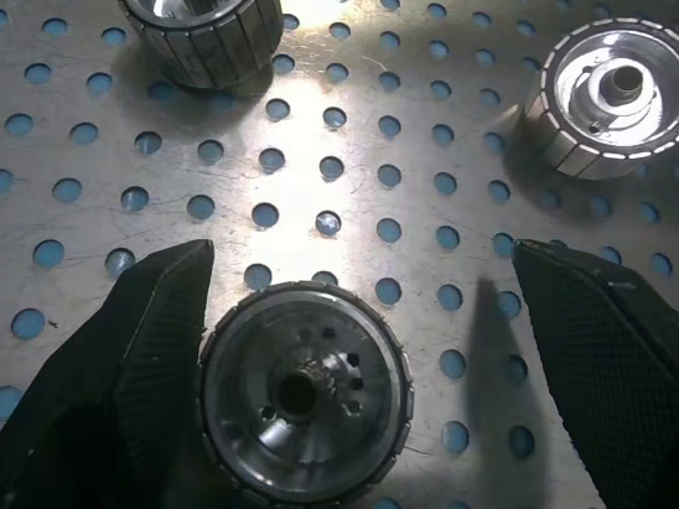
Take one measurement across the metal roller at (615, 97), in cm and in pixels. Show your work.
Actual size ≈ 3.6 cm
Edge pixels: (576, 30), (650, 157)
Size in the image = √((650 - 576)² + (157 - 30)²) = 147 px
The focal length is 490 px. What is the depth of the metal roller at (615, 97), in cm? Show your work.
Distance from the camera = focal length × actual size / size in the image = 490 × 3.6 / 147 = 12.0 cm
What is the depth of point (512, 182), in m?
0.125
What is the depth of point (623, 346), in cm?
6.8
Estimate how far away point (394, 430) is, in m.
0.082
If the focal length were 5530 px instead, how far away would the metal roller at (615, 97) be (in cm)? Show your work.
Distance from the camera = focal length × actual size / size in the image = 5530 × 3.6 / 147 = 135.4 cm
